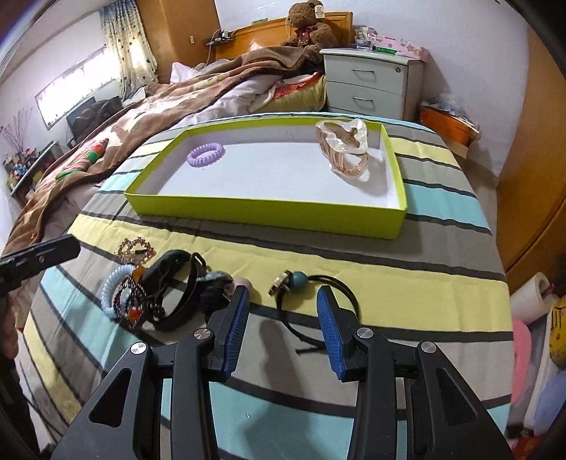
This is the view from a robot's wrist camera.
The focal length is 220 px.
checking depth order, the teal ball at (299, 280) or the lime-green box at (269, 212) nearer the camera?
Answer: the teal ball
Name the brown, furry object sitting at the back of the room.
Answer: A teddy bear
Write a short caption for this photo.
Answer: Robot gripper over hair accessories on a striped table
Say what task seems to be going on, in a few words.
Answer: Sorting hair ties into a box
